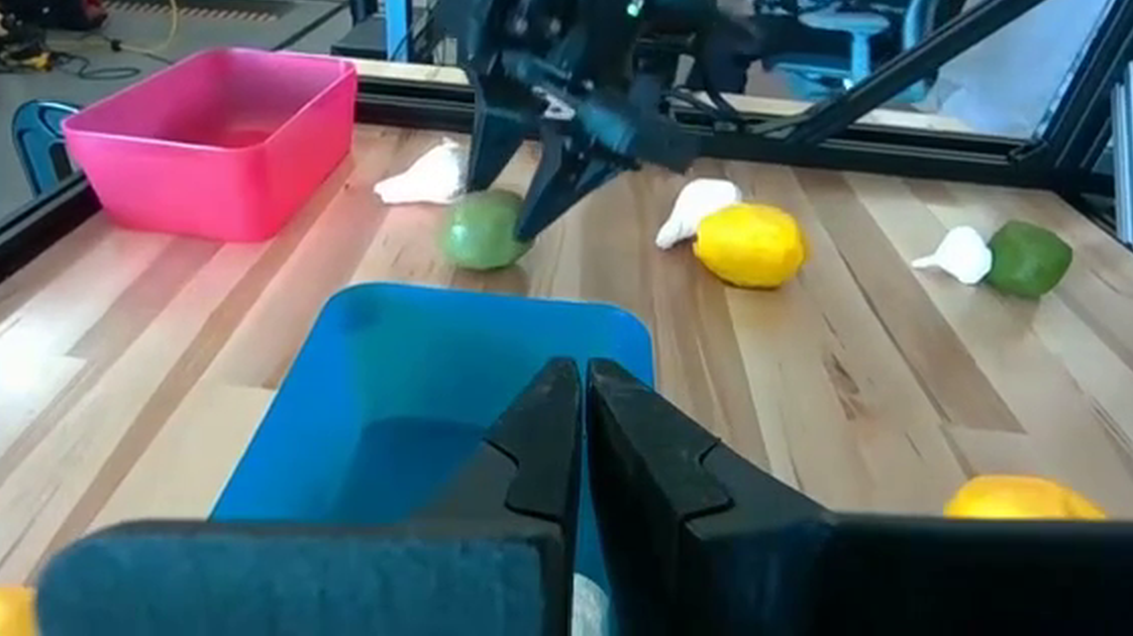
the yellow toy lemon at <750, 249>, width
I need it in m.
Approximately 0.062 m.
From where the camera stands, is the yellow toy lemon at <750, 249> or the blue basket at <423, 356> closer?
The blue basket is closer.
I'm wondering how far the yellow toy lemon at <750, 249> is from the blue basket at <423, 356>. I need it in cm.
Roughly 21.1 cm in a straight line.
